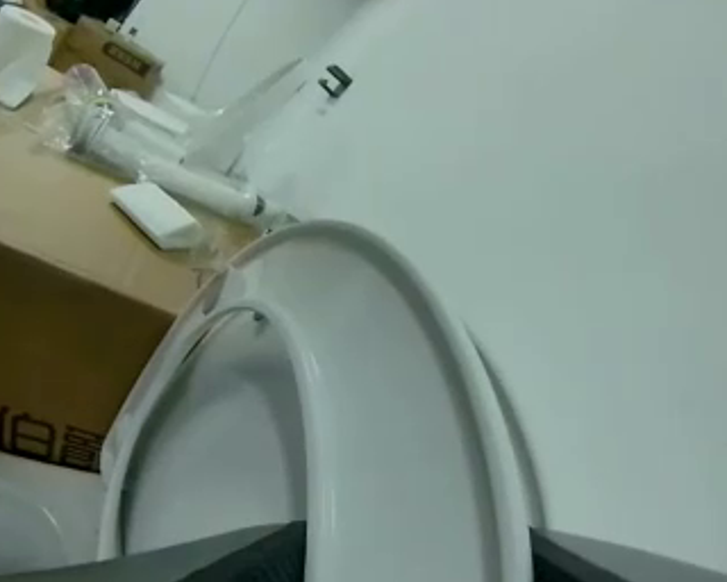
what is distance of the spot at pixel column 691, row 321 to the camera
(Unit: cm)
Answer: 22.4cm
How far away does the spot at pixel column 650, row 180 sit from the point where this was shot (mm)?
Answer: 314mm
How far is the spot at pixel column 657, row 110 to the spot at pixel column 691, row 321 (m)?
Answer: 0.313m
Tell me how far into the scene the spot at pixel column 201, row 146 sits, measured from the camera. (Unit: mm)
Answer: 786mm
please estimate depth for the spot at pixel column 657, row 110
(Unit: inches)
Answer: 13.5in
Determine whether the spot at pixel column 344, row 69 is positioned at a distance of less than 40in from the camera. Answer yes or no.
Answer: no
